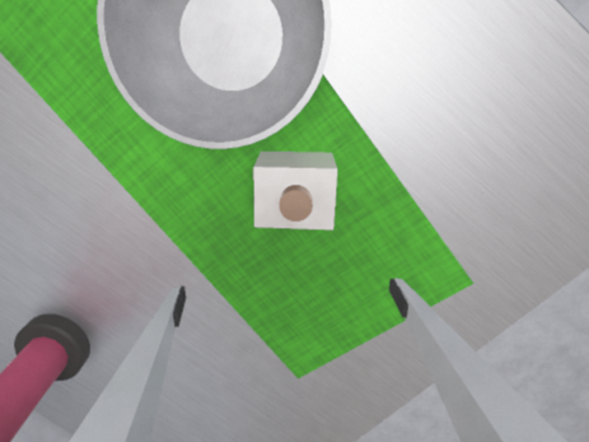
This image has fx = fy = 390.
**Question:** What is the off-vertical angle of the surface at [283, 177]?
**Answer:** approx. 90°

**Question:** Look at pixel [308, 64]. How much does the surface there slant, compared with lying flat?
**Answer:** approx. 70°

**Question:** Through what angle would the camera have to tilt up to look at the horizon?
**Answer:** approx. 67°

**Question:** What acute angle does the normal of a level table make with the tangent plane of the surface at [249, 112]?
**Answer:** approx. 26°

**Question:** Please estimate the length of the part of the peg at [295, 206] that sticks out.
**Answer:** approx. 1.6 cm

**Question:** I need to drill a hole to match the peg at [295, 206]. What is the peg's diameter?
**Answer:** approx. 2.9 cm

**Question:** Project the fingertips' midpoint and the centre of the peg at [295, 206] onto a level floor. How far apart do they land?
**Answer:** approx. 2.3 cm

